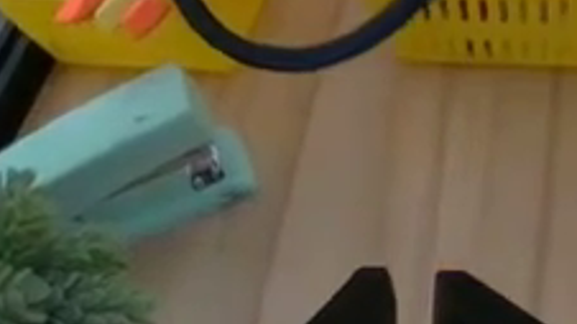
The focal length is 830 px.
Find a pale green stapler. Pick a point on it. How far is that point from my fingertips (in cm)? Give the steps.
Where the fingertips would meet: pixel (427, 318), depth ≈ 11.0 cm
Pale green stapler: pixel (136, 164), depth ≈ 28.3 cm
Ahead = object depth - fingertip depth = 28.3 - 11.0 = 17.3 cm
Right of the fingertips ≈ -8.3 cm
Down from the fingertips ≈ -2.2 cm
Distance = sqrt(ahead^2 + right^2 + down^2) = sqrt(17.3^2 + (-8.3)^2 + (-2.2)^2) = 19.3 cm
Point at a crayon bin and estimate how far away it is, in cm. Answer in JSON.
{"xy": [506, 21], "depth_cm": 29.8}
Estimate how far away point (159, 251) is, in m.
0.307
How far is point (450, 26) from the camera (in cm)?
30.8
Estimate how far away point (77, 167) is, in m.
0.275
